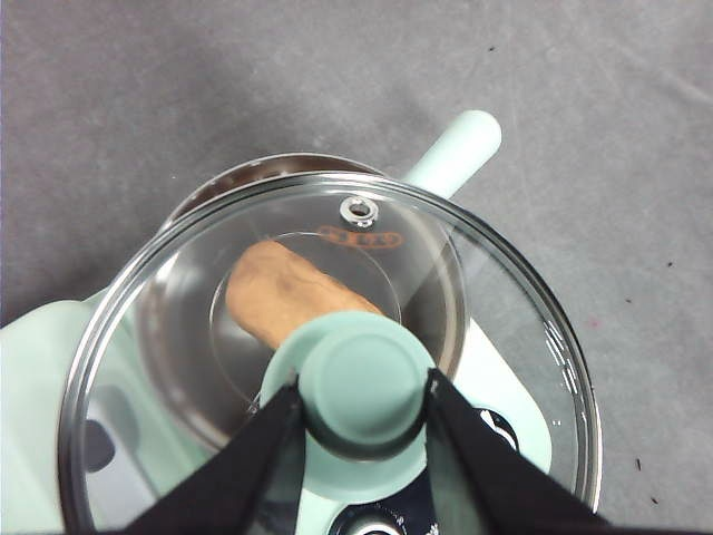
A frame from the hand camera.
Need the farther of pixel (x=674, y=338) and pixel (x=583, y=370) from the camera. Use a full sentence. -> Between pixel (x=674, y=338) and pixel (x=583, y=370), the object deeper in the scene is pixel (x=674, y=338).
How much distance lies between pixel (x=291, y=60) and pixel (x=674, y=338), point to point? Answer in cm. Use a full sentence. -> Going straight from pixel (x=291, y=60) to pixel (x=674, y=338) covers 39.1 centimetres.
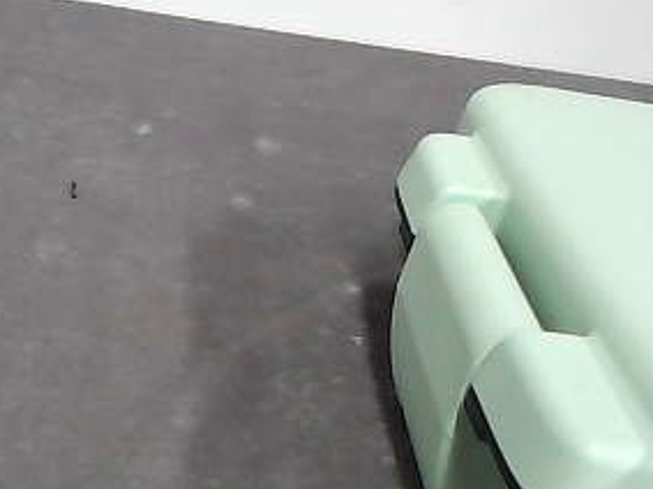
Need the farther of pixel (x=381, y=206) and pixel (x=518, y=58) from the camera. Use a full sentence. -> Between pixel (x=381, y=206) and pixel (x=518, y=58), the object deeper in the scene is pixel (x=518, y=58).
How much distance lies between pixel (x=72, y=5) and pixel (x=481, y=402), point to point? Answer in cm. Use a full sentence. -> Going straight from pixel (x=72, y=5) to pixel (x=481, y=402) covers 50.3 centimetres.
